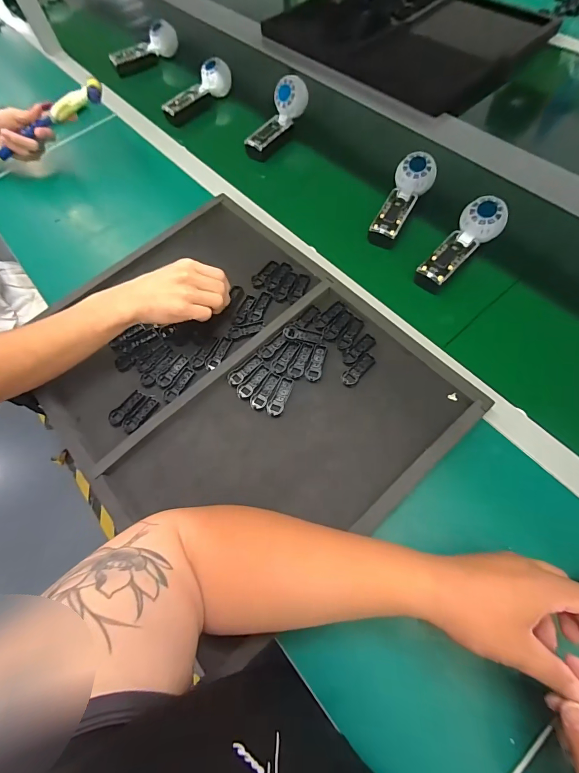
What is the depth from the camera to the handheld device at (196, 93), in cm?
76.7
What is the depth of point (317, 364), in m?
0.472
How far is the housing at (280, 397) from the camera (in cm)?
46.0
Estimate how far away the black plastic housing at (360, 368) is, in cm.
46.6
